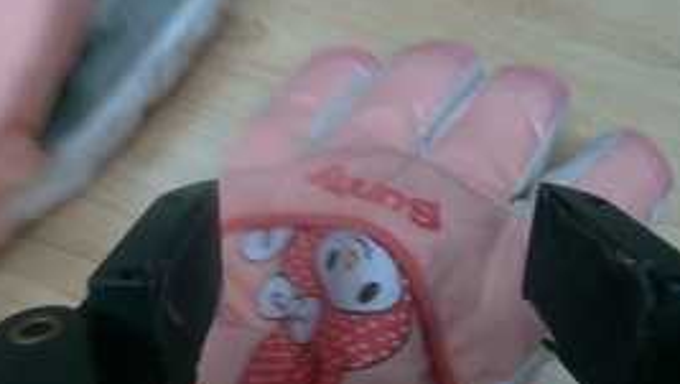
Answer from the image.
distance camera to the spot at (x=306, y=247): 15.0 centimetres
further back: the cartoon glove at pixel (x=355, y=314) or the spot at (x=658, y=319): the cartoon glove at pixel (x=355, y=314)
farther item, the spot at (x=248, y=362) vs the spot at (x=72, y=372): the spot at (x=248, y=362)
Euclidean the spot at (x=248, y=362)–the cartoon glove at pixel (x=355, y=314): 2.9 centimetres
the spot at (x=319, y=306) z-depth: 13.8 centimetres
